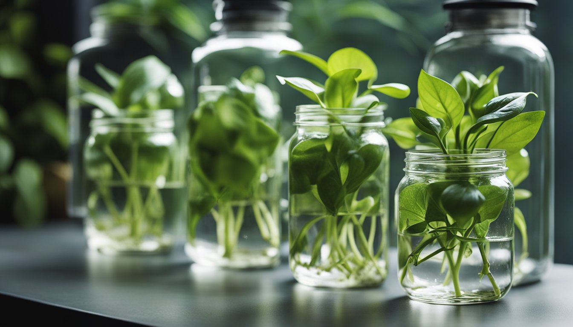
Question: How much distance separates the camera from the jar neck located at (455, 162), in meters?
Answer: 0.685 meters.

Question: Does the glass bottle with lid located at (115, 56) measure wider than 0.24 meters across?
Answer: Nope.

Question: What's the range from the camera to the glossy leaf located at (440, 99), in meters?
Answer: 0.694 meters.

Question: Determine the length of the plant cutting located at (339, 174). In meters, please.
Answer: 0.183 meters.

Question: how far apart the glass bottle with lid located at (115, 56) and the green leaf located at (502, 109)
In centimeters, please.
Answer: 47.3 centimeters.

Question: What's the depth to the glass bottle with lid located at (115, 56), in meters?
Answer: 1.007 meters.

